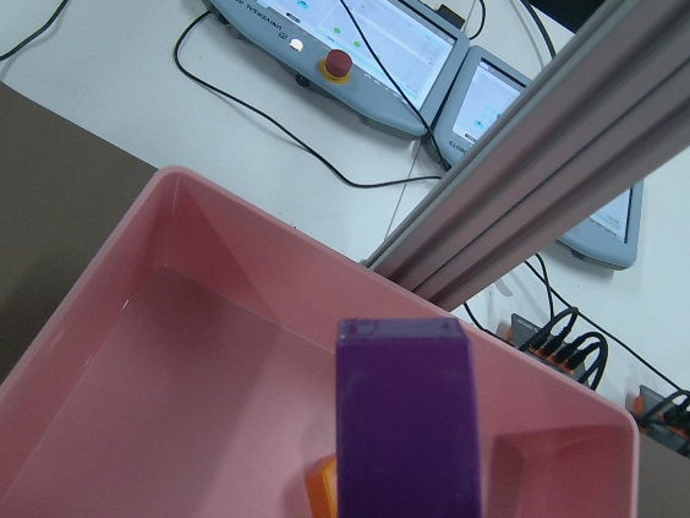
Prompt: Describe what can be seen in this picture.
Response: A purple block is seen above a pink plastic bin with an orange object inside, while a metal post, grey touchscreen controllers and black cables are on the white surface behind it.

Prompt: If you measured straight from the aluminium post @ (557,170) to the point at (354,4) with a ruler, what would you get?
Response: Close to 0.535 m.

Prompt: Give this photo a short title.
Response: Purple block above a pink bin

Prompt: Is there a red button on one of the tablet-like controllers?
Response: Yes, there is.

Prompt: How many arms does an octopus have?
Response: An octopus has eight arms.

